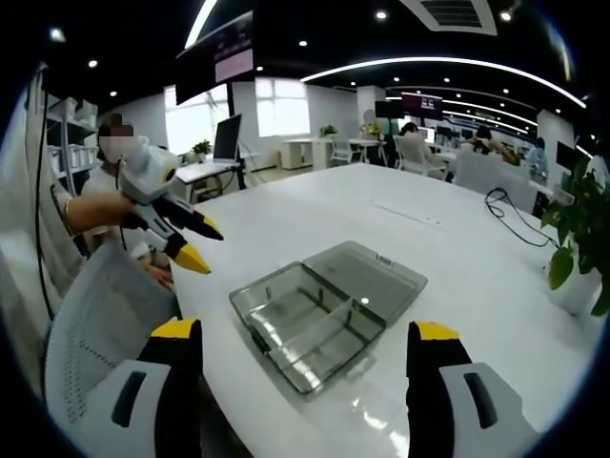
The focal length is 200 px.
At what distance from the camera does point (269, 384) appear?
0.174 m
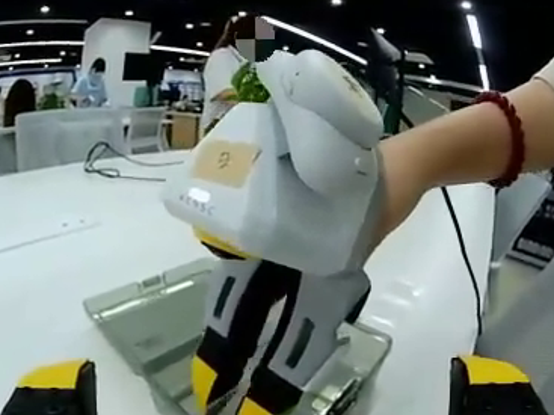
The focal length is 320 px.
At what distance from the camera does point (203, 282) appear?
0.326 m
